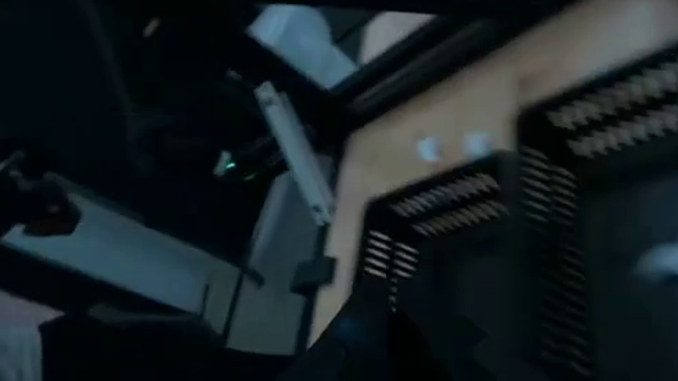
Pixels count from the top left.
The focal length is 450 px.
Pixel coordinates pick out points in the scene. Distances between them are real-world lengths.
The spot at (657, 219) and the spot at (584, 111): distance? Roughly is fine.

66 mm

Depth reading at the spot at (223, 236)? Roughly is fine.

2047 mm

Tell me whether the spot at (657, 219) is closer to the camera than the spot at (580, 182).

Yes

